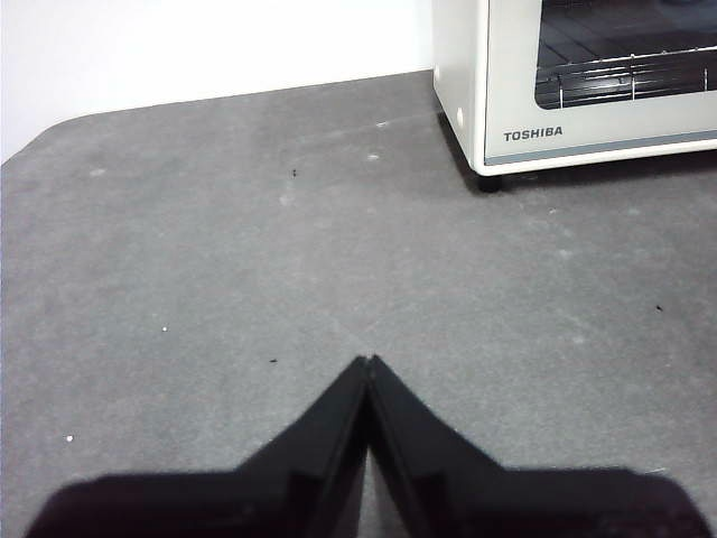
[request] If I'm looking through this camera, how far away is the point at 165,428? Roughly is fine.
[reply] 0.25 m
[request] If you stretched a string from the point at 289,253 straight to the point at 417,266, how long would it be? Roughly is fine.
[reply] 0.09 m
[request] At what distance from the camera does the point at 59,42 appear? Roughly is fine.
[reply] 0.62 m
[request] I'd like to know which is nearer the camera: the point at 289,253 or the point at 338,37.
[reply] the point at 289,253
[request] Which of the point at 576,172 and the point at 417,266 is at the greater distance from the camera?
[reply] the point at 576,172
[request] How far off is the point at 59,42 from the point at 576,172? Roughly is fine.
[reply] 0.61 m
